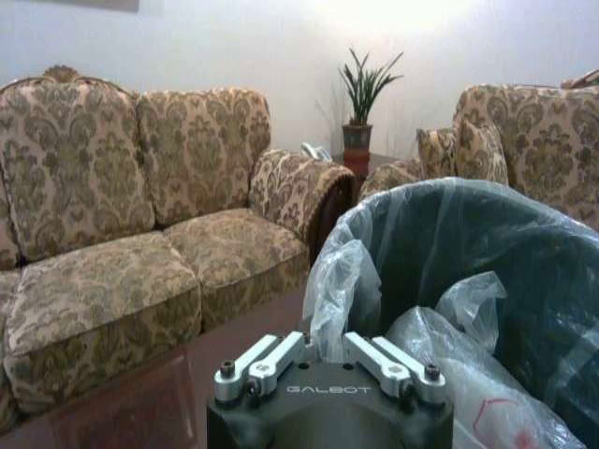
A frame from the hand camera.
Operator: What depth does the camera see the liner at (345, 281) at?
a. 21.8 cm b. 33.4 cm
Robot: a
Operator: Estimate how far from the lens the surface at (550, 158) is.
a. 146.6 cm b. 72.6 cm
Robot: a
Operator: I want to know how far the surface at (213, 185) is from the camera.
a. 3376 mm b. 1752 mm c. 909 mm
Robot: b
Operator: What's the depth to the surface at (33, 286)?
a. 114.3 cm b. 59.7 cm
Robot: a
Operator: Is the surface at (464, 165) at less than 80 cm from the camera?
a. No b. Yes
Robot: a
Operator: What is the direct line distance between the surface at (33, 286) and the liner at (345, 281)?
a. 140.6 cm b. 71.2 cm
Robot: a
